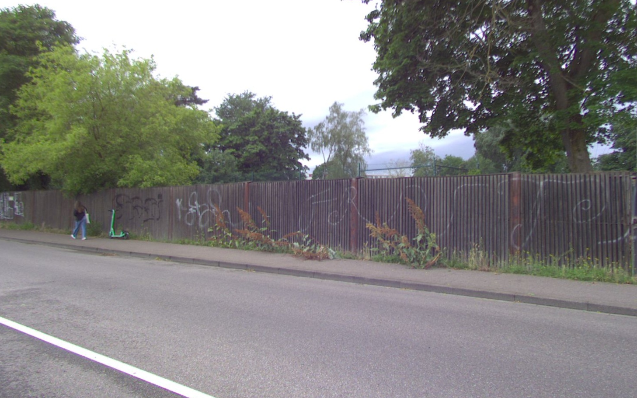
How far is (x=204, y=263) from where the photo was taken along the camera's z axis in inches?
449

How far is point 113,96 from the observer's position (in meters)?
17.8

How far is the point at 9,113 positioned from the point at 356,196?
1961 cm

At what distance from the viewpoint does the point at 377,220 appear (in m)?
11.3

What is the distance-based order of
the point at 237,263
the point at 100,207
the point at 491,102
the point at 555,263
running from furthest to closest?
the point at 100,207 → the point at 491,102 → the point at 237,263 → the point at 555,263

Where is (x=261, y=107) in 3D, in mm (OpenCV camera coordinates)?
(-9277, -14348, 70236)

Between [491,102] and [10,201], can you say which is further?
[10,201]

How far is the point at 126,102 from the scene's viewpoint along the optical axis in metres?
18.0

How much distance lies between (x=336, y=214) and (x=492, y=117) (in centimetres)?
900

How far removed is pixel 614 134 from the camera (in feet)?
56.9

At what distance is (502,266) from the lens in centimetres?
940

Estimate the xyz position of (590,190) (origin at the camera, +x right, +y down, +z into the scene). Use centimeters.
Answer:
(525, -16, 850)

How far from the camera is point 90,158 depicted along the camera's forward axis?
1928 cm

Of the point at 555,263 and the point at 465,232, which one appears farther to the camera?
the point at 465,232

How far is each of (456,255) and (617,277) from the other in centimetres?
299

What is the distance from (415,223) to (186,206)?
8.82 m

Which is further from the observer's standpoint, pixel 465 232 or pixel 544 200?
pixel 465 232

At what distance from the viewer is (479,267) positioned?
9.53m

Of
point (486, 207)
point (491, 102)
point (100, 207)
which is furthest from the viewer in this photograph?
point (100, 207)

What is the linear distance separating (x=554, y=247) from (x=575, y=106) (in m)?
8.37

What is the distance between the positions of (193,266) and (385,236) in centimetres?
500

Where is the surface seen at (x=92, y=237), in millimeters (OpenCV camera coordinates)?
(-9609, 1588, 18490)

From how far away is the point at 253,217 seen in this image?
13.7m
